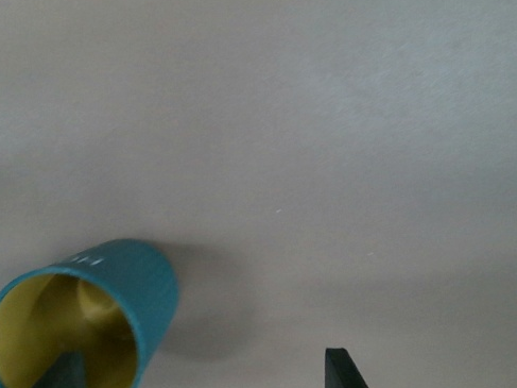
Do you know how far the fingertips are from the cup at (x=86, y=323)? 14.3 cm
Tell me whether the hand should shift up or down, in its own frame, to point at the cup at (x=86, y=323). down
